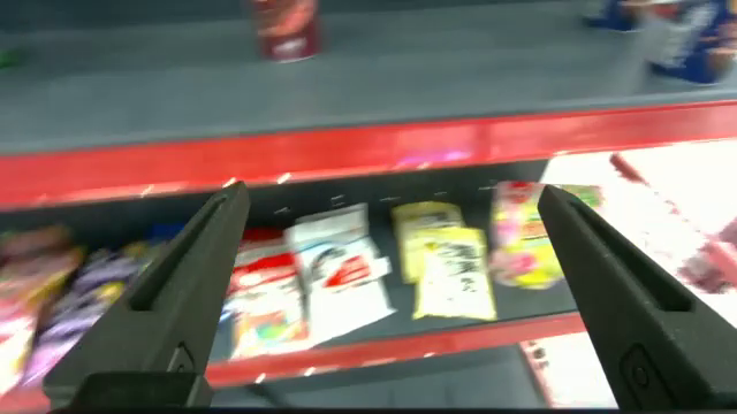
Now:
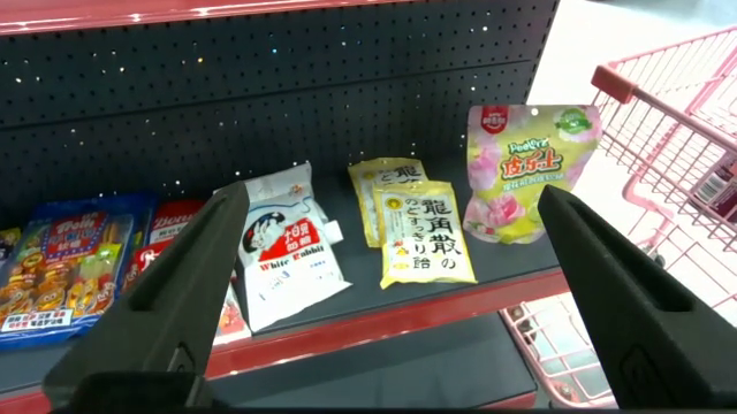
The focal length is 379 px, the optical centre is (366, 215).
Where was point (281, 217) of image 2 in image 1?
[341, 252]
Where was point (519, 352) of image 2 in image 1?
[532, 382]
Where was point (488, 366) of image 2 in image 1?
[503, 386]
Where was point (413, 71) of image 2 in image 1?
hidden
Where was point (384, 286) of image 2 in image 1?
[417, 317]
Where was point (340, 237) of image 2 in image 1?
[388, 271]
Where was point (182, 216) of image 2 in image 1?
[263, 241]
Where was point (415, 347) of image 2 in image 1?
[438, 363]
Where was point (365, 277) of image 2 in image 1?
[404, 307]
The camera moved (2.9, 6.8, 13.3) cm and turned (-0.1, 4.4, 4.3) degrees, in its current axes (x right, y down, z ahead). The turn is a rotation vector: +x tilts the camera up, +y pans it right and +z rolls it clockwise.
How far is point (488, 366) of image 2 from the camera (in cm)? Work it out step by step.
Match in image 1: (503, 386)
Lens distortion: small
With the camera's turn undone = (503, 386) rotated by (0.1, -4.4, -4.3) degrees = (483, 371)
Parallax in x = 483 − 488 = -5 px, too small to triangulate
Estimated depth ≈ 83.6 cm
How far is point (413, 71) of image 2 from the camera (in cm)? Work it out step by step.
Match in image 1: hidden, so can't triangulate
Estimated depth ≈ 59.2 cm
